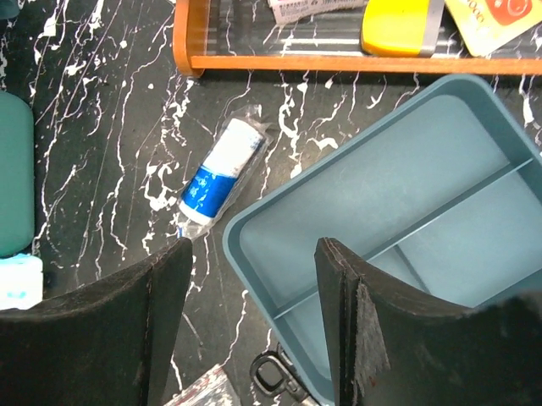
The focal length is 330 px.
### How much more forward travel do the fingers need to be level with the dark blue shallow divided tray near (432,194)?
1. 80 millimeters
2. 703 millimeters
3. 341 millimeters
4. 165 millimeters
1

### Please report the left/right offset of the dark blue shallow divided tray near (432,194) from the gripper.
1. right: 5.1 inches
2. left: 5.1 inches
1

